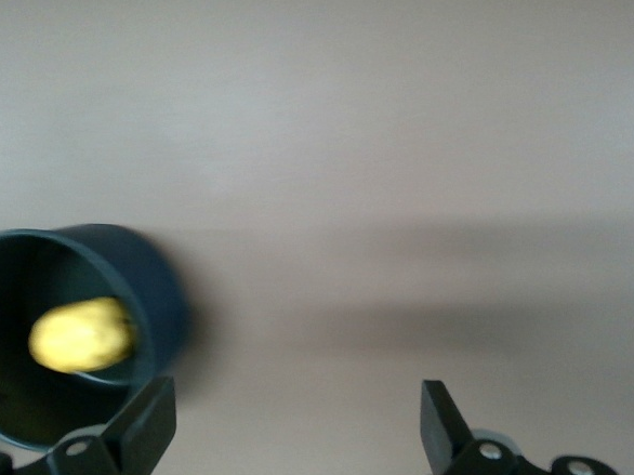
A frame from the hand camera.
Compare the depth of the spot at (64, 142) and the spot at (505, 117). Which is farther? The spot at (64, 142)
I want to know how far the spot at (92, 342) is from the camera. In inches, please. Approximately 13.4 inches
I'm checking: the pot located at (159, 288) further than 9 inches from the camera? True or false? True
